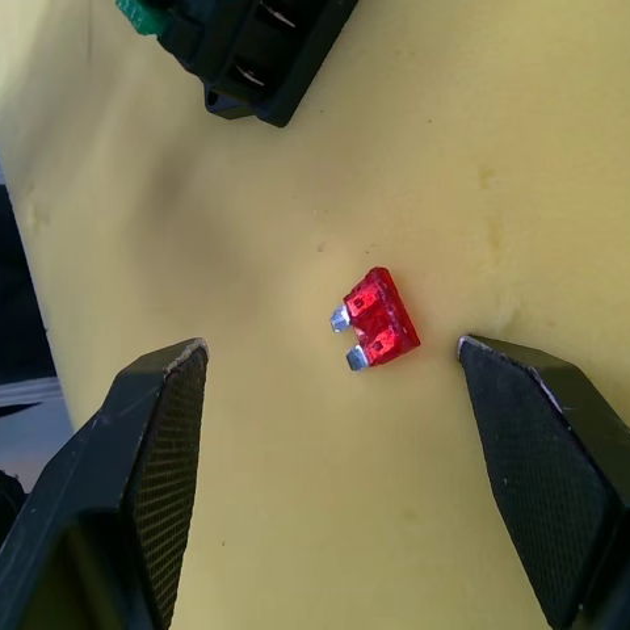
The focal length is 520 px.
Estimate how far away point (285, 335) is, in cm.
13.1
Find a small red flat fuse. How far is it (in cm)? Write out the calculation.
Pixel: (377, 319)
Opposite edges: (355, 286), (389, 361)
Size in pixels = √((389 - 355)² + (361 - 286)²) = 82 px
Real size ≈ 1.8 cm
Depth = focal length × real size / size in pixels = 520 × 1.8 / 82 = 11.4 cm
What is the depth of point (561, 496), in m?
0.068
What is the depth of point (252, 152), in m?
0.144
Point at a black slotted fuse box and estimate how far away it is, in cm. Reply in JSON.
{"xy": [251, 45], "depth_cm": 12.4}
